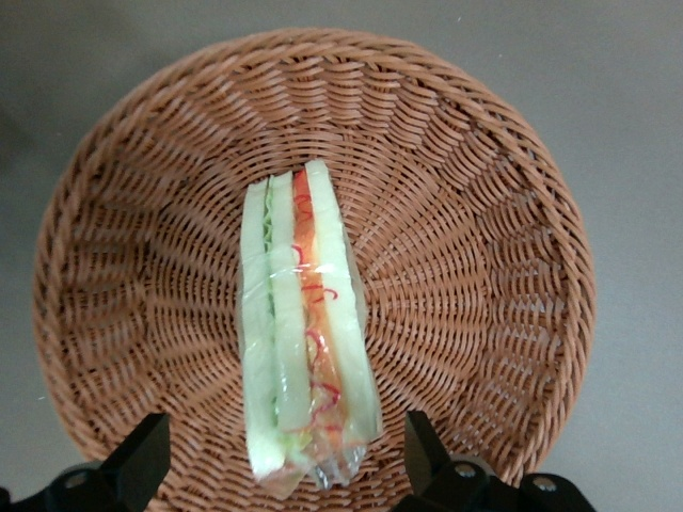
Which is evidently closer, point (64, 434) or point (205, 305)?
point (205, 305)

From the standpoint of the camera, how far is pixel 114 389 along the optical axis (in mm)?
234

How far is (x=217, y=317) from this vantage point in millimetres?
256

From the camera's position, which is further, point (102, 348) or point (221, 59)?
point (102, 348)

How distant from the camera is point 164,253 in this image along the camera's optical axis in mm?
249

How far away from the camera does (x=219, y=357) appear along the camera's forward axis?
0.26 m

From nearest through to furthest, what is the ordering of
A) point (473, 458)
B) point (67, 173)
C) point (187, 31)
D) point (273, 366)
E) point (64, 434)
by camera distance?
1. point (473, 458)
2. point (273, 366)
3. point (67, 173)
4. point (187, 31)
5. point (64, 434)

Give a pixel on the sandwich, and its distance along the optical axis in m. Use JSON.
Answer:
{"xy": [304, 320], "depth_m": 0.166}

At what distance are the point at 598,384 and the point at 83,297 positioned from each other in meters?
0.32

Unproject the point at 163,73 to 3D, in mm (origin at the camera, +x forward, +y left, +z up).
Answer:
(199, 87, 91)

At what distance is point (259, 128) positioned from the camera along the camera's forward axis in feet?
0.79

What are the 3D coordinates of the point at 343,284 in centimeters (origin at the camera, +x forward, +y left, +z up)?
(17.8, 0.1, -1.0)

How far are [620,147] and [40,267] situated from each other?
13.41 inches

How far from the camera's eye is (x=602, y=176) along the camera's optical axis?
0.865 feet

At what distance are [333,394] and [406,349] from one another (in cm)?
11.6

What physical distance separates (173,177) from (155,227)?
0.107 ft

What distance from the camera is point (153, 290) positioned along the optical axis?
0.25 meters

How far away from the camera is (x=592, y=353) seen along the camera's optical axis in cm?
27.7
